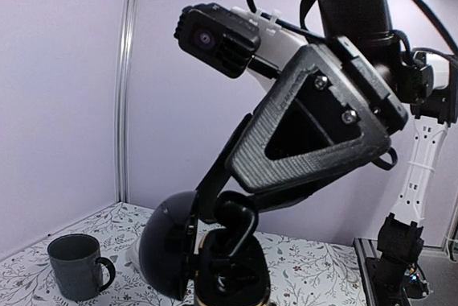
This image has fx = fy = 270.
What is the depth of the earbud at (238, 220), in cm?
10.5
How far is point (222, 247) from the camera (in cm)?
9.3
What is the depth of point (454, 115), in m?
0.348
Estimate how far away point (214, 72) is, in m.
0.698
